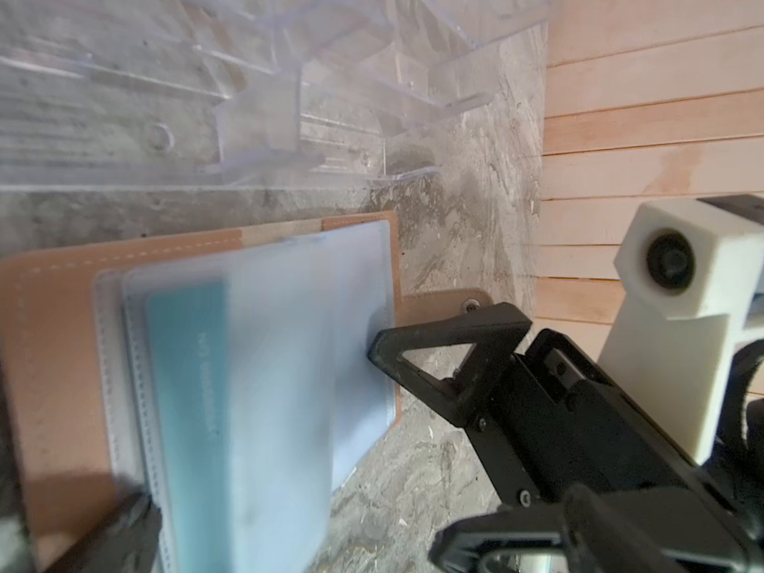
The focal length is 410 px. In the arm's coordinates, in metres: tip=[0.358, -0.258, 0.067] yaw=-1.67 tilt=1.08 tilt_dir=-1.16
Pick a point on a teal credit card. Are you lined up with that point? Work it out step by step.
Teal credit card: at (189, 393)
Spot straight below the gripper: (229, 459)
Error right in the picture ~ -0.013 m
Error up in the picture ~ 0.022 m
Picture right, in the arm's axes = (cos(yaw), sin(yaw)) = (cos(-1.67), sin(-1.67)) = (-0.099, -0.995)
Picture up, in the arm's axes = (-sin(yaw), cos(yaw)) = (0.995, -0.099)
Move = error right * picture right + error up * picture up = -0.013 * (-0.099, -0.995) + 0.022 * (0.995, -0.099) = (0.023, 0.011) m
New position = tip + move = (0.358, -0.258) + (0.023, 0.011) = (0.381, -0.247) m
Distance to move = sqrt(0.023**2 + 0.011**2) = 0.025 m
Lined up (within 0.02 m)? 0.025 >= 0.02, so no
